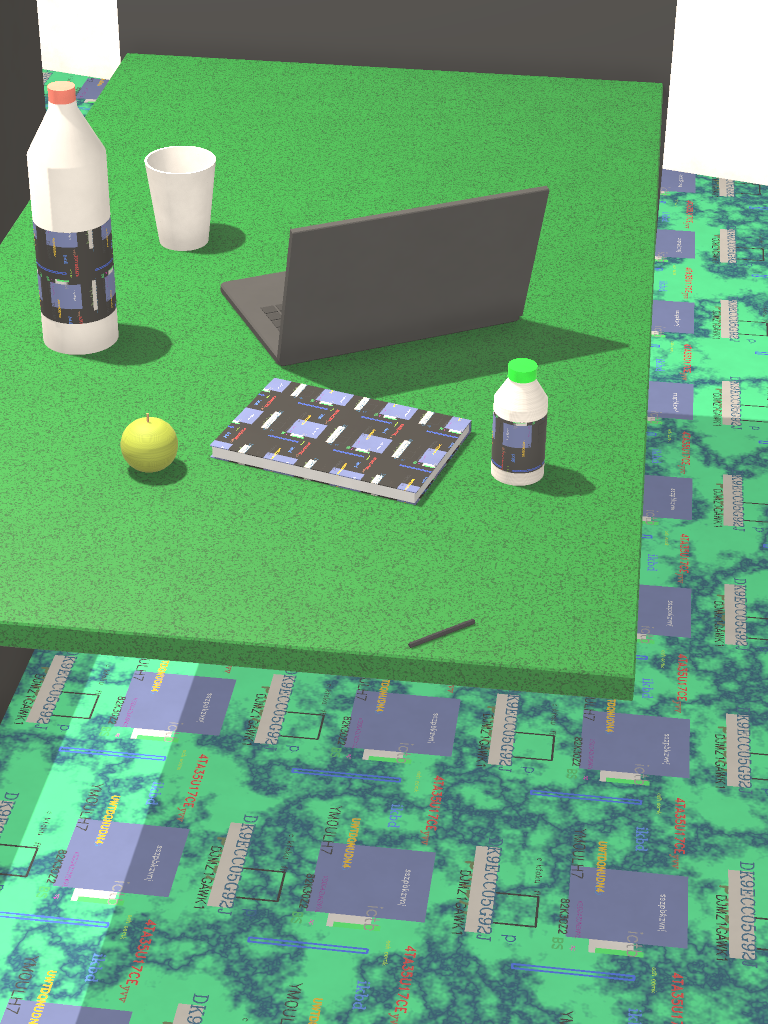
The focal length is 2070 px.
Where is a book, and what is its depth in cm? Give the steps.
Pixel: (342, 440)
Opposite edges: (237, 416), (446, 463)
Size in pixels = sqrt((446 - 237)^2 + (463 - 416)^2) = 214 px
Real size ≈ 24.0 cm
Depth = focal length * real size / size in pixels = 2070 * 24.0 / 214 = 232.1 cm
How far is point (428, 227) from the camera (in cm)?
231.3
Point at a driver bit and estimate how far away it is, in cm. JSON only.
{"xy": [441, 633], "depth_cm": 194.6}
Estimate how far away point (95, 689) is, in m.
3.420
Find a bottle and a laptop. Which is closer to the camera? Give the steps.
Bottle: pixel (519, 426), depth ≈ 213.6 cm
Laptop: pixel (395, 277), depth ≈ 235.1 cm
Compare the depths: 213.6 < 235.1
Answer: bottle
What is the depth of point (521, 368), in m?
2.123
